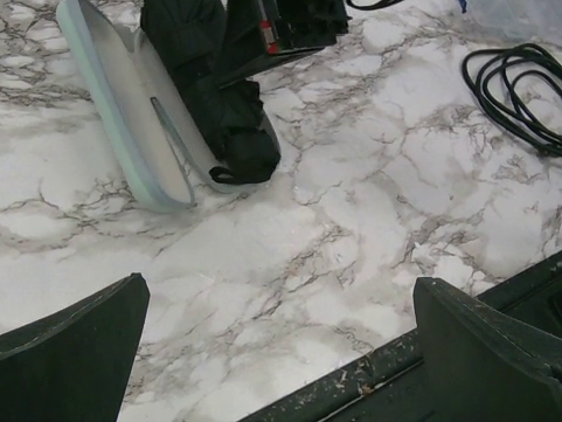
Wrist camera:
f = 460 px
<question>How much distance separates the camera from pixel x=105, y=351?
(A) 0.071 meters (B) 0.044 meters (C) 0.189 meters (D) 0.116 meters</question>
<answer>(D)</answer>
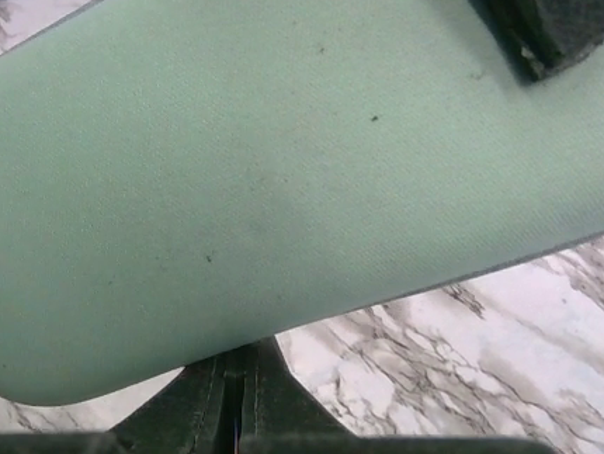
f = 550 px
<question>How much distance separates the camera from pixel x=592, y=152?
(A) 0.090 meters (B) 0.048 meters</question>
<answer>(A)</answer>
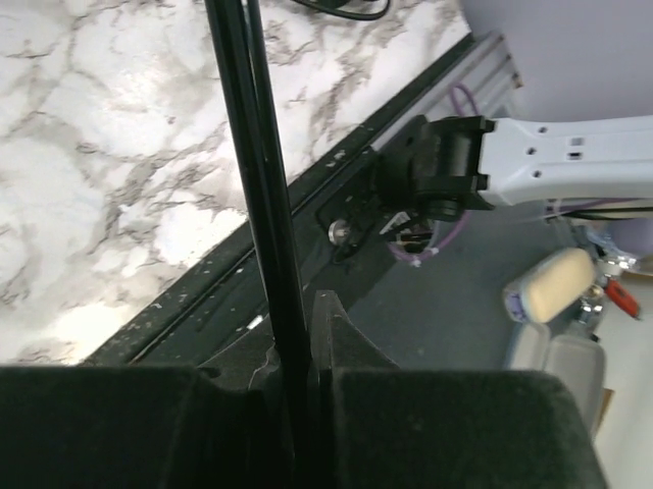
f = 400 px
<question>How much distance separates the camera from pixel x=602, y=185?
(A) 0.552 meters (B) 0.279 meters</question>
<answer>(B)</answer>
